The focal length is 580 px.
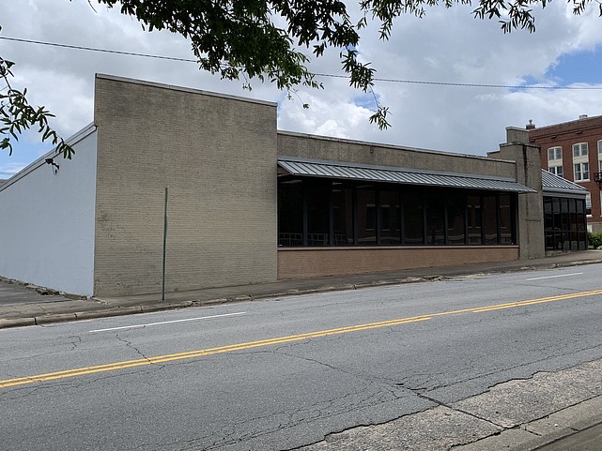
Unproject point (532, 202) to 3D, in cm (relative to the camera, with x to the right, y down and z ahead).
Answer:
(1181, -119, 2878)

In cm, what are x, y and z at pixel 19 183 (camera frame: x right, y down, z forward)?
(-1292, -196, 2707)

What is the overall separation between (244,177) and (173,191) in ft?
8.47

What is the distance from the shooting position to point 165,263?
17.7 m

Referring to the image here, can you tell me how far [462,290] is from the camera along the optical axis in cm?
1539

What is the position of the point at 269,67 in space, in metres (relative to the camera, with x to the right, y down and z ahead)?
(-0.31, -1.53, 5.52)

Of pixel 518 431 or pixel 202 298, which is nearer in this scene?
pixel 518 431

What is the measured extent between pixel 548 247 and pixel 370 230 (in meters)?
12.5

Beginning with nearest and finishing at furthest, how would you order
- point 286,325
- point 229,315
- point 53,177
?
point 286,325 → point 229,315 → point 53,177

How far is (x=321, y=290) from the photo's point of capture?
1751 centimetres

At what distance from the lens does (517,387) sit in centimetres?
621

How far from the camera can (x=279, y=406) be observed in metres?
5.71

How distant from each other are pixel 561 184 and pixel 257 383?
95.6 feet

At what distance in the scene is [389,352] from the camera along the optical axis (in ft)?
26.0

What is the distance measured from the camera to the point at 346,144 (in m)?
22.4

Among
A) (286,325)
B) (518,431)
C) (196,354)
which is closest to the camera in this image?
(518,431)

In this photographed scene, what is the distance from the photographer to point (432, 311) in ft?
37.3

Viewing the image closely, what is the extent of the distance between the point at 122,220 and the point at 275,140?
604cm

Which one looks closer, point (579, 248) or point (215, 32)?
point (215, 32)

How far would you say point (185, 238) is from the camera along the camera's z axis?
18.3 meters

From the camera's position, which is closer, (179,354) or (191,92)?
(179,354)

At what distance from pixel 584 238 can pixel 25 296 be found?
92.9ft

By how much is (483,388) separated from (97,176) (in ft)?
44.2
